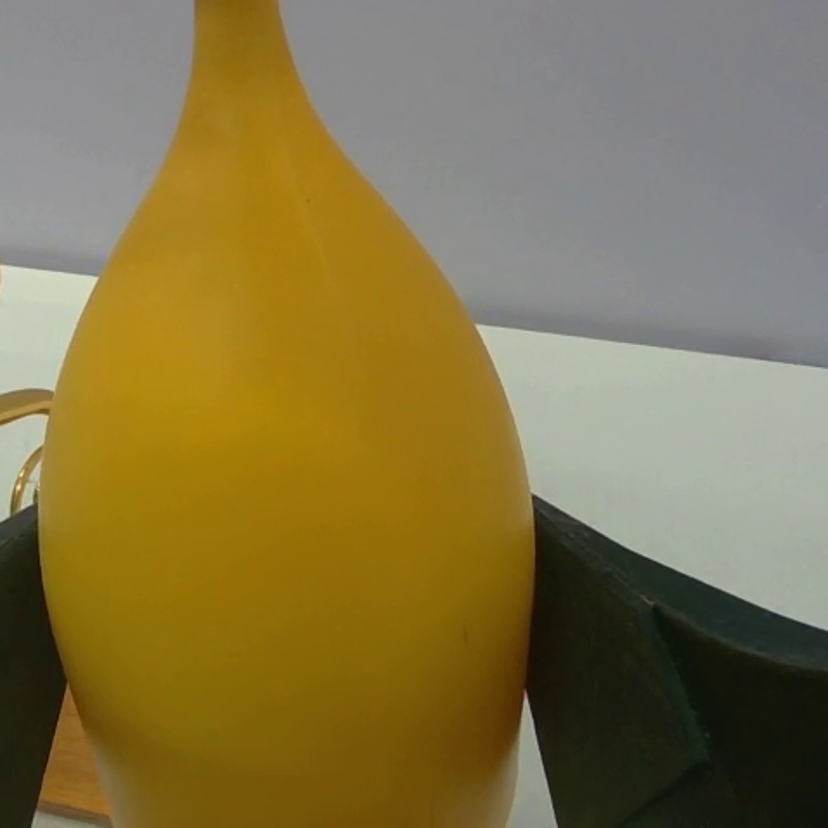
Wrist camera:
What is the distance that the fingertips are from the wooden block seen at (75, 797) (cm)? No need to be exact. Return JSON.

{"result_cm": 23}

